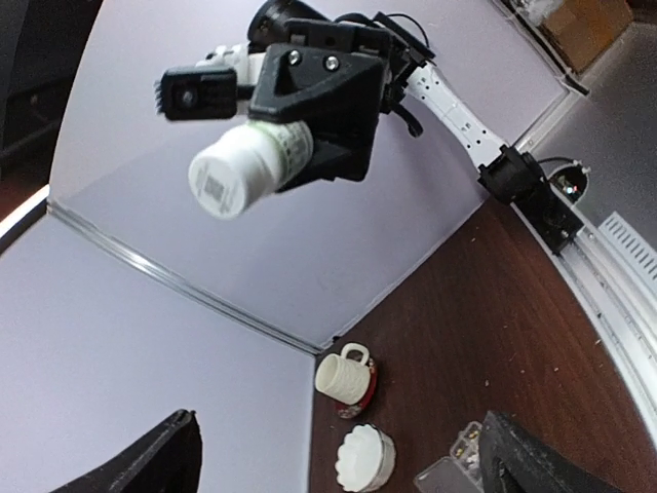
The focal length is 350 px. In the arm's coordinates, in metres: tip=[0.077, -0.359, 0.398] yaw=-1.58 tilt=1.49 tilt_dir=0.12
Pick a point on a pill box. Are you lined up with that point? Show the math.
Pill box: at (462, 458)
Spot straight below the gripper: (645, 480)
Gap right in the image ~ 0.024 m (measured in the arm's xy plane; from this camera angle, the point appears left of the landing spot)
Gap up in the image ~ -0.013 m (measured in the arm's xy plane; from this camera angle, the point appears above the landing spot)
Image right, in the arm's axes = (cos(yaw), sin(yaw)) = (cos(-1.58), sin(-1.58)) = (-0.009, -1.000)
Image up, in the arm's axes = (-sin(yaw), cos(yaw)) = (1.000, -0.009)
Move = gap right * image right + gap up * image up = 0.024 * (-0.009, -1.000) + (-0.013) * (1.000, -0.009) = (-0.013, -0.024) m
Goal = tip + move = (0.077, -0.359) + (-0.013, -0.024) = (0.064, -0.383) m
Distance to move = sqrt((-0.013)**2 + (-0.024)**2) = 0.027 m
Lined up (within 0.02 m)? 0.027 >= 0.02, so no
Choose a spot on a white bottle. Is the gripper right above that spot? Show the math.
White bottle: at (247, 165)
Spot straight below the gripper: (645, 480)
Gap right in the image ~ 0.036 m (measured in the arm's xy plane; from this camera angle, the point appears left of the landing spot)
Gap up in the image ~ 0.053 m
Image right, in the arm's axes = (cos(yaw), sin(yaw)) = (cos(-1.58), sin(-1.58)) = (-0.009, -1.000)
Image up, in the arm's axes = (-sin(yaw), cos(yaw)) = (1.000, -0.009)
Move = gap right * image right + gap up * image up = 0.036 * (-0.009, -1.000) + 0.053 * (1.000, -0.009) = (0.053, -0.036) m
Goal = tip + move = (0.077, -0.359) + (0.053, -0.036) = (0.130, -0.395) m
Distance to move = sqrt(0.053**2 + (-0.036)**2) = 0.064 m
Lined up (within 0.02 m)? 0.064 >= 0.02, so no
